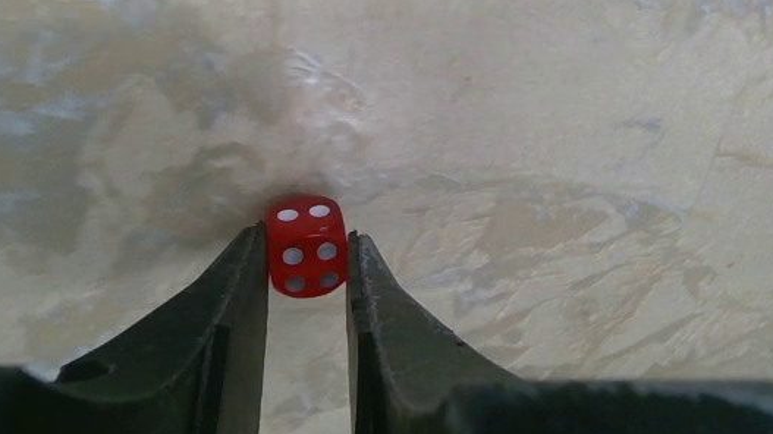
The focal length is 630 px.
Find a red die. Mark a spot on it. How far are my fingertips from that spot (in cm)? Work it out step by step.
Where the fingertips would meet: at (307, 244), depth ≈ 14.8 cm
Red die: at (307, 241), depth ≈ 14.1 cm
Ahead = object depth - fingertip depth = 14.1 - 14.8 = -0.7 cm
Right of the fingertips ≈ 0.0 cm
Down from the fingertips ≈ -0.2 cm
Distance = √(ahead² + right² + down²) = √((-0.7)² + 0.0² + (-0.2)²) = 0.7 cm
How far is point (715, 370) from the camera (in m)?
0.238
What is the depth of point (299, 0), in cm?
13.7
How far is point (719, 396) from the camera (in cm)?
3.4
